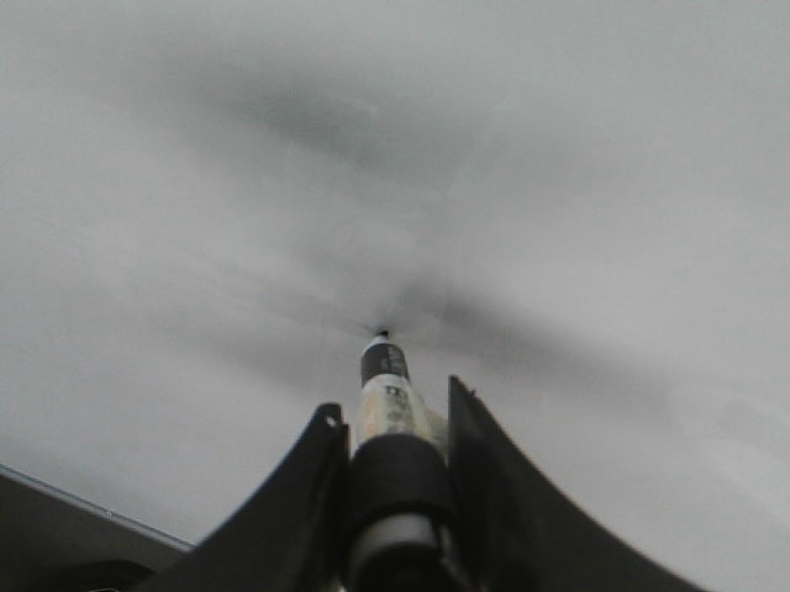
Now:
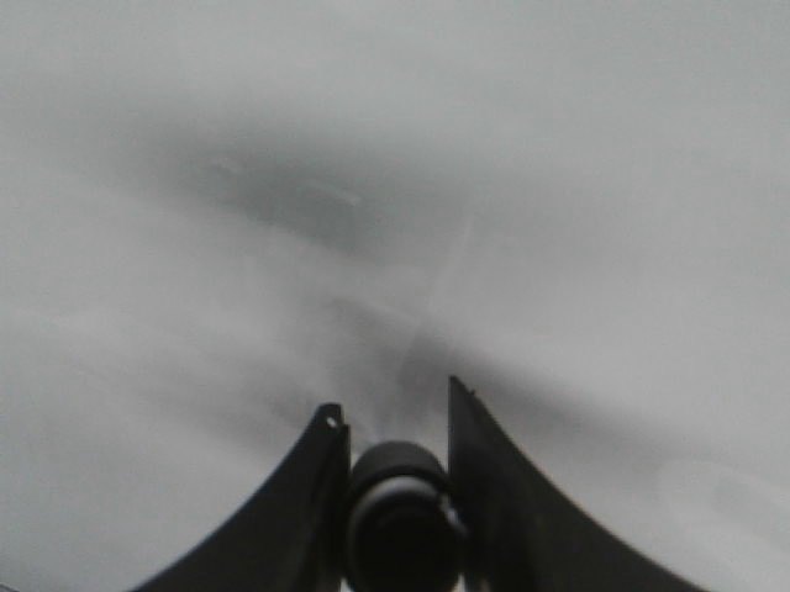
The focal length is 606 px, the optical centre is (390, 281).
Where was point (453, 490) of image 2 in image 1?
on the gripper
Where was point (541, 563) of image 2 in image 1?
on the gripper
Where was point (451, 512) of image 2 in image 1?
on the gripper
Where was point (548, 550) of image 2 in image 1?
on the gripper
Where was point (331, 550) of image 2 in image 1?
on the gripper
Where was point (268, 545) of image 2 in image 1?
on the gripper
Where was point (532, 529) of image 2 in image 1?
on the gripper
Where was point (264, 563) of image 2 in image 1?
on the gripper
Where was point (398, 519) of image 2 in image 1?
on the gripper
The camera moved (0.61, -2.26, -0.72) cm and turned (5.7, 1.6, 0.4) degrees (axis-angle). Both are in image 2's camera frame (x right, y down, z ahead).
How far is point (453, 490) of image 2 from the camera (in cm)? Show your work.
Match in image 1: it moves with the camera, so can't triangulate
Depth by eye: about 8.2 cm
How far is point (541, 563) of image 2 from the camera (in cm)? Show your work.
Match in image 1: it moves with the camera, so can't triangulate
Depth by eye: about 6.5 cm
